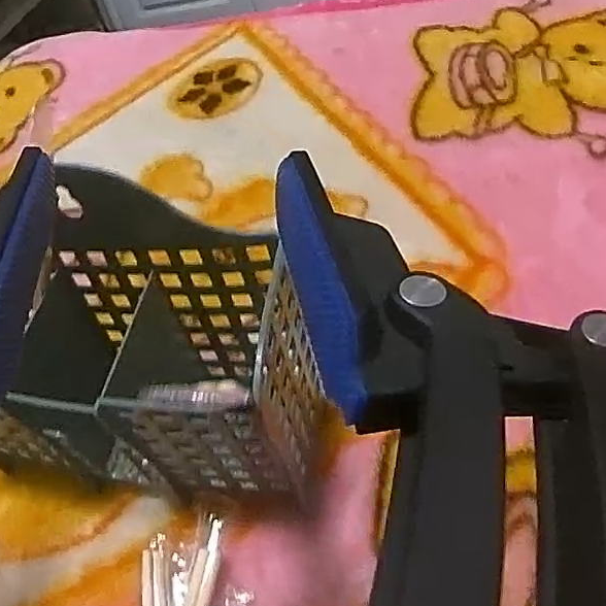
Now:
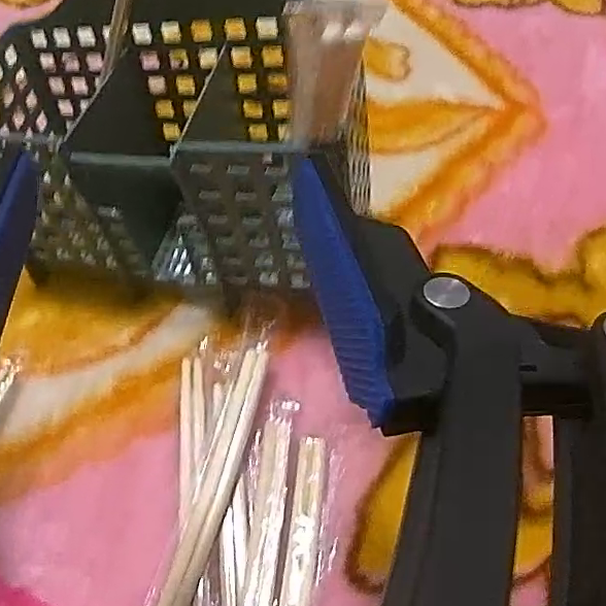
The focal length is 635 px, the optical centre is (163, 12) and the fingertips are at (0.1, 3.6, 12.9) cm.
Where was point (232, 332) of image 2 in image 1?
[188, 524]
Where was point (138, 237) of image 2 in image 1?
[86, 450]
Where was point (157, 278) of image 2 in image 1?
[113, 477]
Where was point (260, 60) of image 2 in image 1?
[189, 282]
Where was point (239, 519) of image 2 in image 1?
out of view
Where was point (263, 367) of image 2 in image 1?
[215, 564]
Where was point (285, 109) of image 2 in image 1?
[223, 322]
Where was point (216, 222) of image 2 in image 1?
[154, 447]
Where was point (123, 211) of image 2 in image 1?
[66, 433]
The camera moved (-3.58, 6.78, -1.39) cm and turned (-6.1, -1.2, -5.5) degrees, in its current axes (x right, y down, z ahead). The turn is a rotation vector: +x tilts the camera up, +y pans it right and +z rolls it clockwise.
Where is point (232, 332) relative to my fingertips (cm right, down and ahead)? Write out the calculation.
Same point in image 1: (188, 524)
Lens distortion: too large to triangulate
Depth by eye ≈ 26.0 cm
Right of the camera ≈ 3.1 cm
Down from the camera ≈ 14.5 cm
Offset = (right, down, depth) - fingertips = (3.1, 14.5, 26.0) - (0.1, 3.6, 12.9) = (3.0, 10.9, 13.1) cm
Would the fingertips close on that exact spot? no
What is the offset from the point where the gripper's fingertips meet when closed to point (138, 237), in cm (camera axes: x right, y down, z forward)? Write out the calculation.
Same point in image 1: (86, 450)
Lens distortion: too large to triangulate
Depth by eye ≈ 27.0 cm
Right of the camera ≈ -1.1 cm
Down from the camera ≈ 10.0 cm
Offset = (right, down, depth) - fingertips = (-1.1, 10.0, 27.0) - (0.1, 3.6, 12.9) = (-1.2, 6.4, 14.1) cm
Would the fingertips close on that exact spot? no
